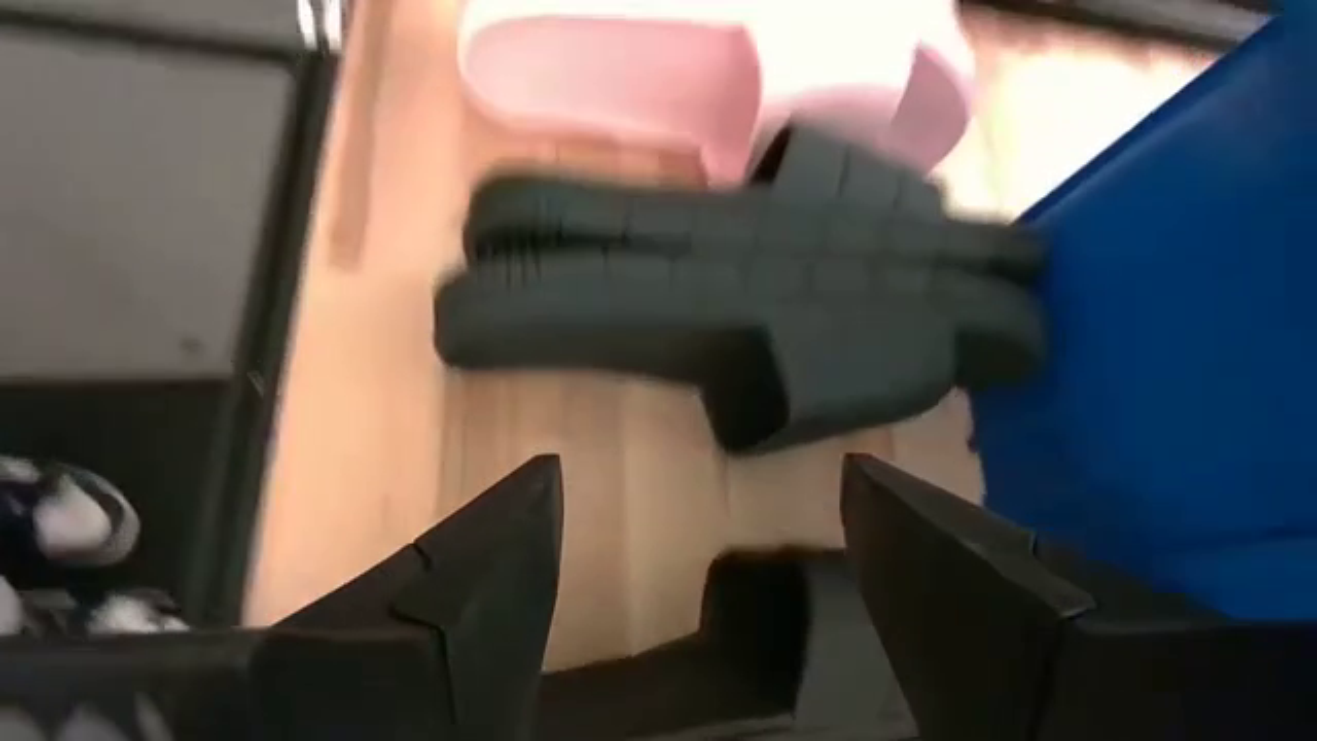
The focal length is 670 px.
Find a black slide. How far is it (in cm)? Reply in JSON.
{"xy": [826, 342], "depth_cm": 23.3}
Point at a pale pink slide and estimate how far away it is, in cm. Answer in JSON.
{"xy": [669, 73], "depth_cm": 30.8}
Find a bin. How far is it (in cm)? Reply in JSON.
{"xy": [1149, 449], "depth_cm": 23.5}
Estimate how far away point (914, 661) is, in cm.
8.5
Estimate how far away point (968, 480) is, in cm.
32.5
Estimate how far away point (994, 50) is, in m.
0.438
